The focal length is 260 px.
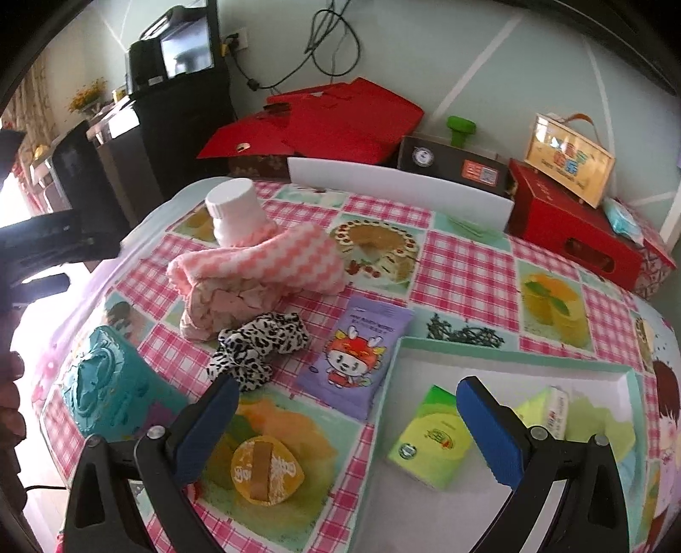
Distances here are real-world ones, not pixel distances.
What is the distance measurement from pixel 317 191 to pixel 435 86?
43.2 centimetres

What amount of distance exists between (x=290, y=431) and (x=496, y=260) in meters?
0.289

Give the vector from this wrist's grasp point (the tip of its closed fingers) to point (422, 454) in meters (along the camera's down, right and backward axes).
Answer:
(0.058, 0.046, -0.006)

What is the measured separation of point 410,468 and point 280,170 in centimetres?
65.0

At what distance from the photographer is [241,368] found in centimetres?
17.9

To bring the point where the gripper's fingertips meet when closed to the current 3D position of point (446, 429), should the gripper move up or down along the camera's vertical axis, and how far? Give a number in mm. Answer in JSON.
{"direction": "down", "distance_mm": 46}

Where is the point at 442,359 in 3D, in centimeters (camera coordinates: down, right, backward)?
(4.7, 7.6, -19.3)

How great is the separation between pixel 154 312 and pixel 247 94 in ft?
2.467

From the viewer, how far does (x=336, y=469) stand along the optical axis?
0.153m

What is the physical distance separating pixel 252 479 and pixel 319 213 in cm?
31.5

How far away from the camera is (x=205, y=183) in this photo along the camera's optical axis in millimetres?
442

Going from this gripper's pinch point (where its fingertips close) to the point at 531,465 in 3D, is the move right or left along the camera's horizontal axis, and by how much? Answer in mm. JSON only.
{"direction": "right", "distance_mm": 50}

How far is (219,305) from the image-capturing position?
198mm

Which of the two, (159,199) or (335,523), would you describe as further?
(159,199)

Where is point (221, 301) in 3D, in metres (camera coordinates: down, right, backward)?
(0.001, -0.101, -0.199)

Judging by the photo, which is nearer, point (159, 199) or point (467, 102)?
point (467, 102)

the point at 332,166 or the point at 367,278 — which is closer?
the point at 367,278

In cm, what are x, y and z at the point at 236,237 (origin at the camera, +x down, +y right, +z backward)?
(-5.9, -10.2, -22.6)

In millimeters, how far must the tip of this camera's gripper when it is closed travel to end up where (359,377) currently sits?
61

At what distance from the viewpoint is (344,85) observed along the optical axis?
0.440 meters

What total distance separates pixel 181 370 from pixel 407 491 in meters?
0.213

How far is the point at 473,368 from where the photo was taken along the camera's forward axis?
0.194 meters

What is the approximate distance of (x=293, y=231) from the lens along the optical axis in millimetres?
217

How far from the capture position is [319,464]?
156 mm

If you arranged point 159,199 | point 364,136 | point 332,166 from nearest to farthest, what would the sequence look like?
point 364,136 < point 332,166 < point 159,199

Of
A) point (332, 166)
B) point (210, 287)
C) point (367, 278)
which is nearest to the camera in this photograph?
point (210, 287)

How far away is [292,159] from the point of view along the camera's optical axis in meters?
0.425
